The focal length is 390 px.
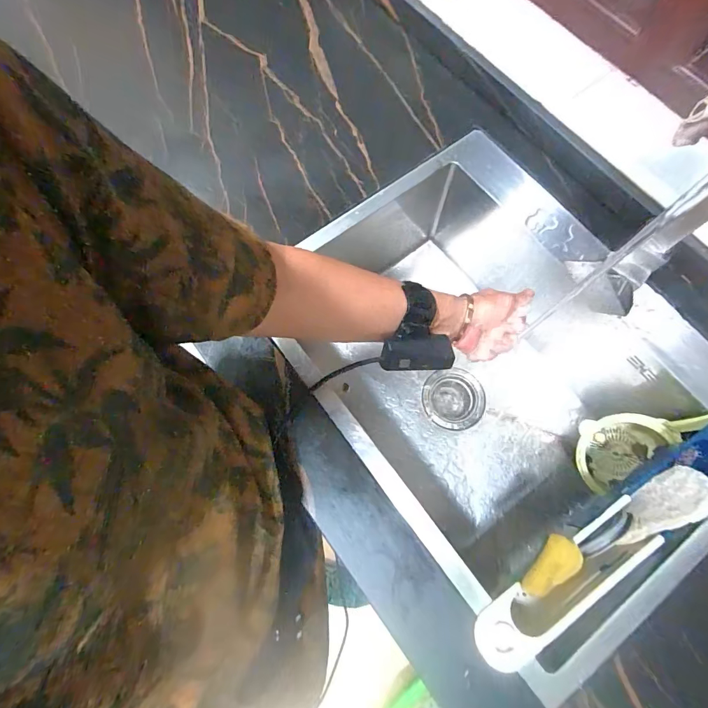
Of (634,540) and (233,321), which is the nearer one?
(233,321)

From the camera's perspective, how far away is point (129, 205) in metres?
0.19

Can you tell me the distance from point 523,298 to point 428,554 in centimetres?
31.6

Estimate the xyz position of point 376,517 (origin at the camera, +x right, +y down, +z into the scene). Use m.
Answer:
(0.026, 0.189, 0.447)

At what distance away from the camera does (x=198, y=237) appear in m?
0.24

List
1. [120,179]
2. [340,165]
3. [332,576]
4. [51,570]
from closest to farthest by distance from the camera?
[51,570] < [120,179] < [340,165] < [332,576]

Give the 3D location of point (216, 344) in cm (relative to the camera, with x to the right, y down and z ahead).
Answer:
(-17.9, -1.2, 50.6)

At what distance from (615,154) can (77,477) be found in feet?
2.39

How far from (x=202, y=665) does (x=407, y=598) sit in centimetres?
23.1

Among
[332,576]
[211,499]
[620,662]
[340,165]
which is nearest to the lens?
[211,499]

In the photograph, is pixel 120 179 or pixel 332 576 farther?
pixel 332 576

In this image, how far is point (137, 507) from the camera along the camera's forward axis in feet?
0.61

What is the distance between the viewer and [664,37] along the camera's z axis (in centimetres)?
55.8

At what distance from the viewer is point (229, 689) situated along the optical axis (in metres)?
0.31

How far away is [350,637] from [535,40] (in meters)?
1.59

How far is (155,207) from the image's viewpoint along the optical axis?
0.678 ft

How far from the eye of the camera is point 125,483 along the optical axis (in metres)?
0.17

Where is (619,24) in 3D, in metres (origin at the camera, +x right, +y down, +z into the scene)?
(0.393, -0.488, 0.575)

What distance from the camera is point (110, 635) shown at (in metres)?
0.20

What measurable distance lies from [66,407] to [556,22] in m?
0.82

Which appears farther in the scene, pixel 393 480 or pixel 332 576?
pixel 332 576

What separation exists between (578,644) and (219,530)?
0.40 meters

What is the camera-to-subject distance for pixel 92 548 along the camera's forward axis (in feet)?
0.54
